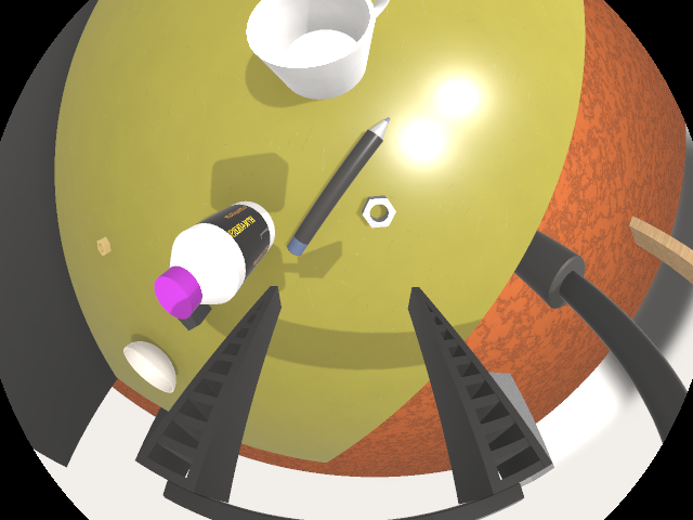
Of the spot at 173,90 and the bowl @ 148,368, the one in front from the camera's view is the spot at 173,90.
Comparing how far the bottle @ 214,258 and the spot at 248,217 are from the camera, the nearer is the bottle @ 214,258.
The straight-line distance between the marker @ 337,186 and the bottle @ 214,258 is 11.0 centimeters.
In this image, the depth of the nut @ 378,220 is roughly 20.1 centimeters.
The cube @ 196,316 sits 23.1 centimeters from the camera.
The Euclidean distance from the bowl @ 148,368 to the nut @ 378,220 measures 54.0 centimeters.
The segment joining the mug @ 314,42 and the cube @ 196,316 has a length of 31.7 centimeters.
